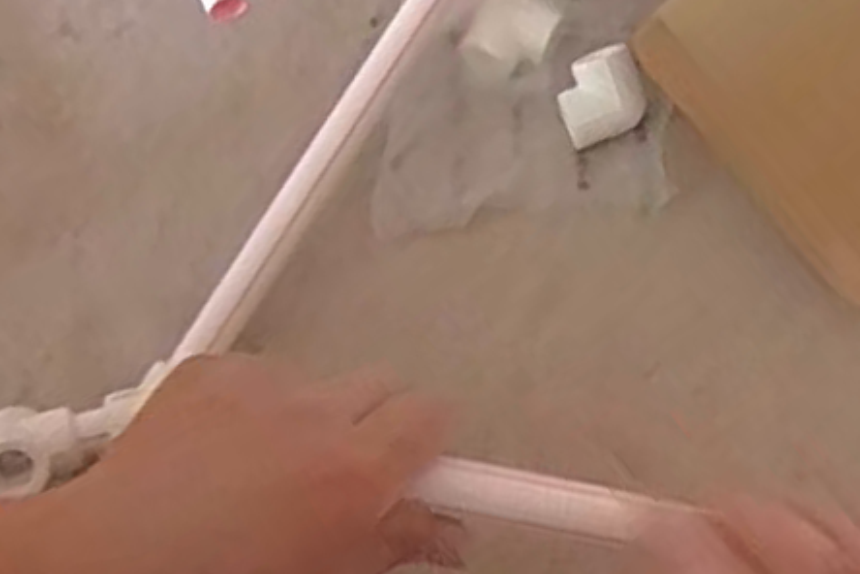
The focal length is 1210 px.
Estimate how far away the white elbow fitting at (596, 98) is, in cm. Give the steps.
Opposite edges: (559, 116), (644, 82)
Actual size ≈ 4.5 cm
Size in pixels = √((644 - 559)² + (116 - 82)²) = 92 px
Distance = focal length × actual size / size in pixels = 1210 × 4.5 / 92 = 59.2 cm
